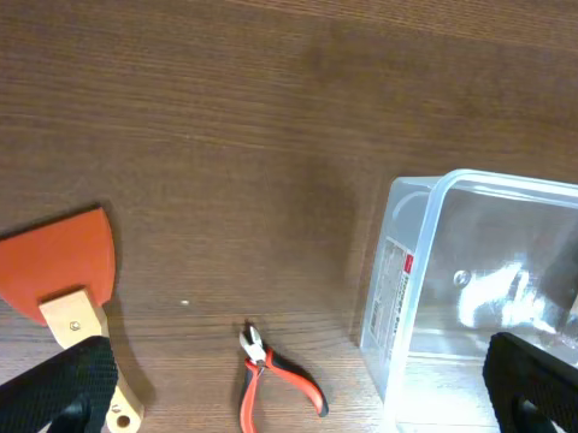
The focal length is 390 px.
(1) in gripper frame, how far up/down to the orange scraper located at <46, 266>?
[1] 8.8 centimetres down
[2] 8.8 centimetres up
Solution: 1
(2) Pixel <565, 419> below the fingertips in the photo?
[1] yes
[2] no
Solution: 1
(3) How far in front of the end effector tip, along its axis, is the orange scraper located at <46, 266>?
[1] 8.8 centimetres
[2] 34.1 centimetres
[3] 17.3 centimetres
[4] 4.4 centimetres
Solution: 3
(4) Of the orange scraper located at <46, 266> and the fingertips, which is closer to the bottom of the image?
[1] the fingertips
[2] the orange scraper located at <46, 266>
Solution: 1
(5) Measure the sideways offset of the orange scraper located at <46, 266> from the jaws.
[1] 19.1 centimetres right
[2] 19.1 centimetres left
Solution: 2
